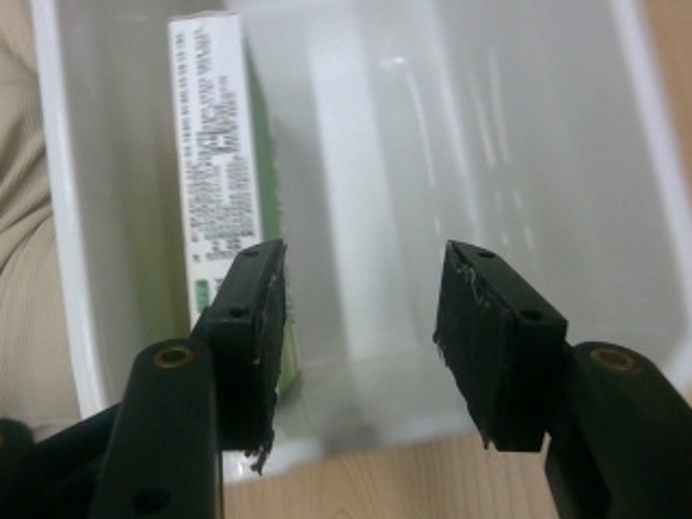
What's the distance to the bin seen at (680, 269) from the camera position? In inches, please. roughly 10.8 in
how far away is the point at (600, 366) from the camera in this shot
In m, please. roughly 0.070 m
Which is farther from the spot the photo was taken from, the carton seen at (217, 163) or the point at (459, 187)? the point at (459, 187)
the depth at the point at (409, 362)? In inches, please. roughly 10.2 in
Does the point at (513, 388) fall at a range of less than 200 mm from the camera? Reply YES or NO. YES
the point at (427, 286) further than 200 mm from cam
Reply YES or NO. YES
